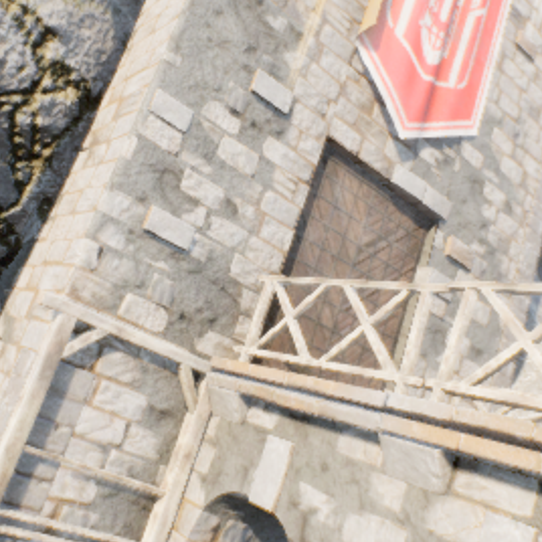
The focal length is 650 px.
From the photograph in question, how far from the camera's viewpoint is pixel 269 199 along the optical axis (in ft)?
31.4

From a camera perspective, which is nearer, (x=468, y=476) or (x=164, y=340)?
(x=468, y=476)

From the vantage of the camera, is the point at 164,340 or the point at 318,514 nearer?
the point at 318,514

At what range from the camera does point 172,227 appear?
843 centimetres

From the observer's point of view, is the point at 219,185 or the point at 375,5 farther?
the point at 375,5

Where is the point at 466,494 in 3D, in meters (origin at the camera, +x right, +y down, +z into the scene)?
(1.58, 1.84, 5.77)

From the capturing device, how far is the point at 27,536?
7230mm

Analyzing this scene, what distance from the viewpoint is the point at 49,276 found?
26.9ft

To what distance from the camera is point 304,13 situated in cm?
1000

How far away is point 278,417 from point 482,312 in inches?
251

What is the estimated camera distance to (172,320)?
28.1 ft

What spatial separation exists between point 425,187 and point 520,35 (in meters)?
4.54

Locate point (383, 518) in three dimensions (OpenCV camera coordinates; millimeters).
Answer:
(977, 2237, 6246)

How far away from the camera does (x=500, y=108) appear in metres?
13.2

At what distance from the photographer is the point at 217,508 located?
8.18 metres

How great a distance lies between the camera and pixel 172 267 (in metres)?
8.55

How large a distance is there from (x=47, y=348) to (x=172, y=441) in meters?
2.25

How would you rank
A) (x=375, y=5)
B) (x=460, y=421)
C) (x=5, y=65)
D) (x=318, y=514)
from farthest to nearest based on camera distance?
(x=375, y=5) > (x=5, y=65) > (x=318, y=514) > (x=460, y=421)

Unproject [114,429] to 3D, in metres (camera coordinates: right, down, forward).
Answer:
(-1.99, 1.96, 8.05)

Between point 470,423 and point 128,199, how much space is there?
478 centimetres

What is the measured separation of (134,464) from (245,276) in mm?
2942

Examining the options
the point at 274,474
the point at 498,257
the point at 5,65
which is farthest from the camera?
the point at 498,257

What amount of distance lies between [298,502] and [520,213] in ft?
29.0
